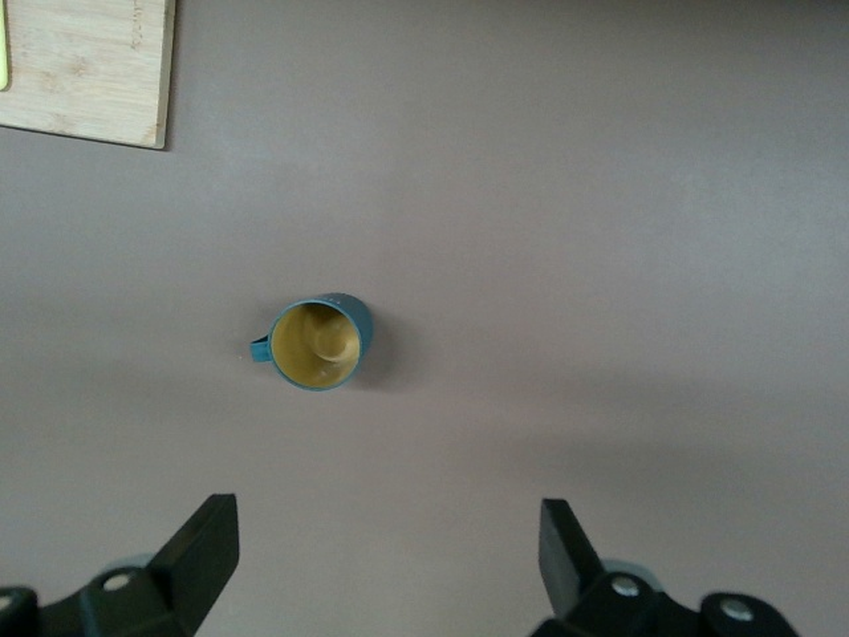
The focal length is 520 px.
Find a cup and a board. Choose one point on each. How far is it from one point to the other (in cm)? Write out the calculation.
Cup: pixel (316, 344), depth ≈ 54.9 cm
Board: pixel (89, 60), depth ≈ 50.6 cm
Offset across the image ≈ 35.8 cm
Depth offset = 54.9 - 50.6 = 4.3 cm
Straight-line distance = sqrt(offset across the image^2 + depth offset^2) = sqrt(35.8^2 + 4.3^2) = 36.1 cm
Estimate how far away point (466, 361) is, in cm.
54.6
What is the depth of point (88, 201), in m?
0.537
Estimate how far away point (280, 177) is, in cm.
52.5
